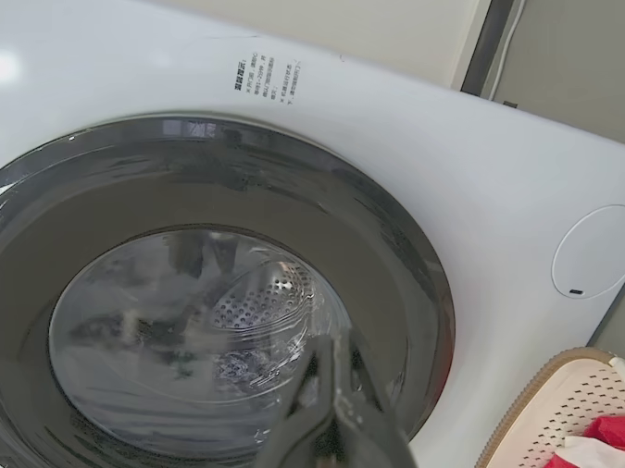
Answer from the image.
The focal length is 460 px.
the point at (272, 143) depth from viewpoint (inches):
13.2
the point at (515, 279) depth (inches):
18.0
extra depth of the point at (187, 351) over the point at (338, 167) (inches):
5.2
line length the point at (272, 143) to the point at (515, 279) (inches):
11.5
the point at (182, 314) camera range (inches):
17.9
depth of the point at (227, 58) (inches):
13.8
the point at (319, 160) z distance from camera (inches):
13.6
